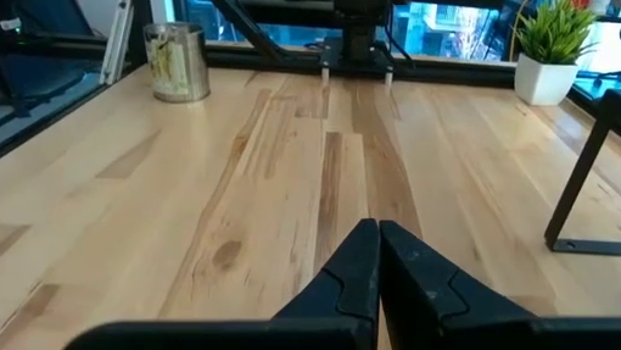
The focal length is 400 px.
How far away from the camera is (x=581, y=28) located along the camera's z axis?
51.7 cm

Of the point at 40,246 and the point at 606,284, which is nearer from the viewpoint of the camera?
the point at 606,284

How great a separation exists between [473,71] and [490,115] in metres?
0.162

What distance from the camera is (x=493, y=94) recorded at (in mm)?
618

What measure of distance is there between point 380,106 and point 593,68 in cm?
362.8

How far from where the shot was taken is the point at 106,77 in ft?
1.988

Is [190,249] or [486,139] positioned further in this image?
[486,139]

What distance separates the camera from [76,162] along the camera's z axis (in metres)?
0.407

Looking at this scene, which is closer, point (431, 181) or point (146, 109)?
point (431, 181)

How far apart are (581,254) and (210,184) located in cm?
32.9

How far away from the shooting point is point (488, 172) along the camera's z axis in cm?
41.3

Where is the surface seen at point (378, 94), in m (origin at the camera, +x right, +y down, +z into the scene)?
(0.105, -0.124, 0.600)

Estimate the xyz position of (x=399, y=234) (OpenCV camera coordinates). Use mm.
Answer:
(21, 14, 93)

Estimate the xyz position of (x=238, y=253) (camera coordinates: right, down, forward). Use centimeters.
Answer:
(-5.3, 5.8, 30.3)

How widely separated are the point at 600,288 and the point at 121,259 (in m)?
0.351

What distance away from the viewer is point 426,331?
6.3cm

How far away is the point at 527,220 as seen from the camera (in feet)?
1.123

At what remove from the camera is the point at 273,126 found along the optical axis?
495 millimetres

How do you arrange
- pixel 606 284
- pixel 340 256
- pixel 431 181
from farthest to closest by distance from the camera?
pixel 431 181 → pixel 606 284 → pixel 340 256

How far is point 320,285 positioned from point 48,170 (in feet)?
1.352

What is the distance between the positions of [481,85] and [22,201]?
2.110 feet

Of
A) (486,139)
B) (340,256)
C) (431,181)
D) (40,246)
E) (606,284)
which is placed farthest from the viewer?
(486,139)

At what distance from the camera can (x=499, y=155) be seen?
17.54 inches
